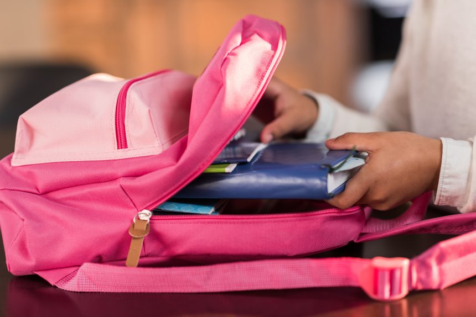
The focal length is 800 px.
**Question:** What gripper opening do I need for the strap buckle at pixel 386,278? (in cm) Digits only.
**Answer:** 3.6

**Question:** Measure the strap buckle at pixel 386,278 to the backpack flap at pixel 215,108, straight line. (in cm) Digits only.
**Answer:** 19.8

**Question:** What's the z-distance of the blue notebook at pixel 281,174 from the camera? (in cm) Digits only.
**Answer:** 66.5

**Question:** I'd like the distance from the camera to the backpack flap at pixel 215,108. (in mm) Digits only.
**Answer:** 676

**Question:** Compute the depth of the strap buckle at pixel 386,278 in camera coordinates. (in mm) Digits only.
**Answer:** 641

